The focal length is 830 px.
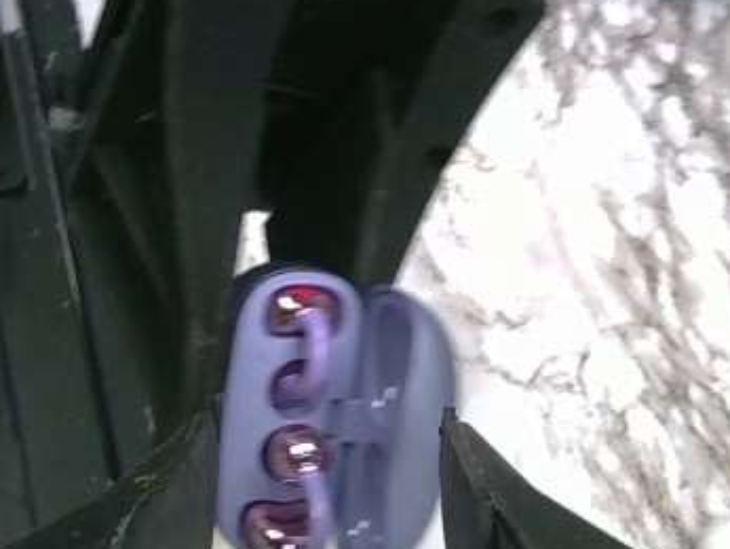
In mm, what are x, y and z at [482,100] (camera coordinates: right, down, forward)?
(25, -37, 179)

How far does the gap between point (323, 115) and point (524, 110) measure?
0.377 meters

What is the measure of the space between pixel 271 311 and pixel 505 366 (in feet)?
1.079

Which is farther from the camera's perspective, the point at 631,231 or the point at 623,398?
the point at 631,231

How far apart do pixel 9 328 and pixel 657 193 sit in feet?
1.322

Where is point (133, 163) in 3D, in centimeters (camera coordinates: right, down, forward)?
(-5.2, -2.5, 18.8)

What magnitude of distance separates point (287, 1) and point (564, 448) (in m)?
0.373

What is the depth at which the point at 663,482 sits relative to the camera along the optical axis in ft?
1.540

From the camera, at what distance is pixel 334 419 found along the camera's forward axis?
17.3 cm

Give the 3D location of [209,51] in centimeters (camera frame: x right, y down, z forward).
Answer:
(-2.8, -4.0, 15.1)

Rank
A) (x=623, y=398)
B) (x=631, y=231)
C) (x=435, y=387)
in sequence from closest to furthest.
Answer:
(x=435, y=387) < (x=623, y=398) < (x=631, y=231)

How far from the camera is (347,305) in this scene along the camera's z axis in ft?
0.572

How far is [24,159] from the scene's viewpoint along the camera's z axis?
1.557 ft

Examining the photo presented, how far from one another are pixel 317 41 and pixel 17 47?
39.0cm

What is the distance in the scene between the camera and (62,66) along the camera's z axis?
0.508 meters

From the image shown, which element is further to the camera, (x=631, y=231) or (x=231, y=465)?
(x=631, y=231)

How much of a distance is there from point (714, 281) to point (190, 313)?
437 millimetres

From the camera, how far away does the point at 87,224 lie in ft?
0.662

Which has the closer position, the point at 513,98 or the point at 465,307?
the point at 465,307

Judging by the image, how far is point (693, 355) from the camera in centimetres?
50.3

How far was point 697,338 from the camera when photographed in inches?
20.00

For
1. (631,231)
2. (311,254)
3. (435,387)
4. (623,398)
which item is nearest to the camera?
(435,387)

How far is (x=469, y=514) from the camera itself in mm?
108
